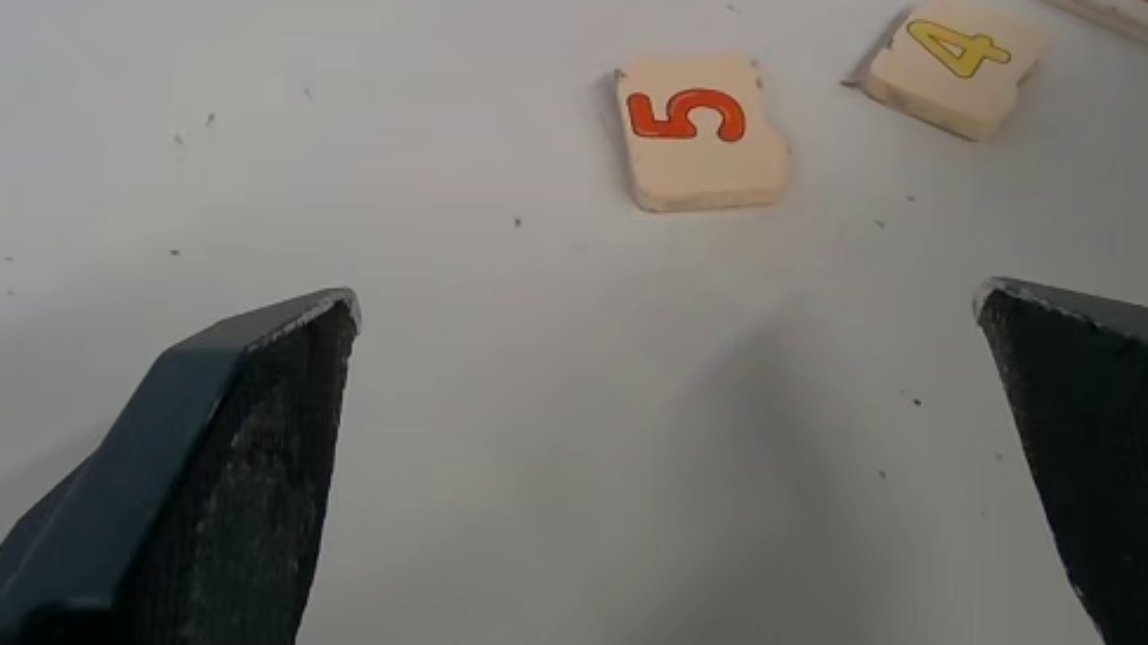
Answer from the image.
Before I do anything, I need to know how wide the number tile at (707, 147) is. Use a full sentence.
Measured across, the number tile at (707, 147) comes to 2.7 centimetres.
